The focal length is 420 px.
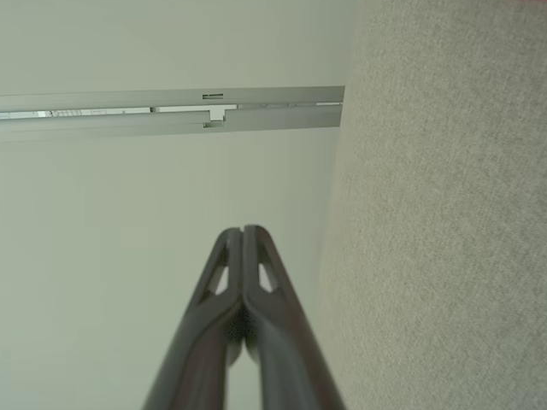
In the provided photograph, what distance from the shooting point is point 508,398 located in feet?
0.625

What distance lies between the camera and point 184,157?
2.473ft

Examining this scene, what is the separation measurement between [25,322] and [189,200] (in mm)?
510

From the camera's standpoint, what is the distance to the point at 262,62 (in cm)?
69.0

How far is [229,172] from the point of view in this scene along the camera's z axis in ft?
2.575

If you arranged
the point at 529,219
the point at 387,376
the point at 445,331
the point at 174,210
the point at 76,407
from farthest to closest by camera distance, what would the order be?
the point at 76,407 > the point at 174,210 > the point at 387,376 > the point at 445,331 > the point at 529,219

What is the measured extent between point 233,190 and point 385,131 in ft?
1.740

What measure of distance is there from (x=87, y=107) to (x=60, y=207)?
0.702 ft

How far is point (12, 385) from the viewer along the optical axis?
104.3 cm

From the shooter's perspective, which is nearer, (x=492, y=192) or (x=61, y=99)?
(x=492, y=192)

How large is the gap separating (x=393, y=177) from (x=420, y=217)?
0.042 metres

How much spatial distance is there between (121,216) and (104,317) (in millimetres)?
294

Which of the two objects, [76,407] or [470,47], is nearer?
[470,47]

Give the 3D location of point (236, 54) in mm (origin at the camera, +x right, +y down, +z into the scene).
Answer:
(-59, -241, 677)

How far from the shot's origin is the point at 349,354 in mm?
394

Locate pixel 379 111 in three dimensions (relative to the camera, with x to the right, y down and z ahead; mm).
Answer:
(75, -66, 311)

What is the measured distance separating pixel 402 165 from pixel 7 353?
107.8 centimetres

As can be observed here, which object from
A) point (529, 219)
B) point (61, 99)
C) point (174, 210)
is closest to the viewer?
point (529, 219)

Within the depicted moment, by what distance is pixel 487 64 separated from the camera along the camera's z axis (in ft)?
0.636

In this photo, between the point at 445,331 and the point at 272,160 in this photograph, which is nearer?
the point at 445,331

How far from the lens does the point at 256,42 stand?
671 millimetres

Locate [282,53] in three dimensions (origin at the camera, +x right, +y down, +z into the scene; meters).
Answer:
(0.015, -0.243, 0.687)

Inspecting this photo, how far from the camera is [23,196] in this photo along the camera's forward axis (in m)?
0.748
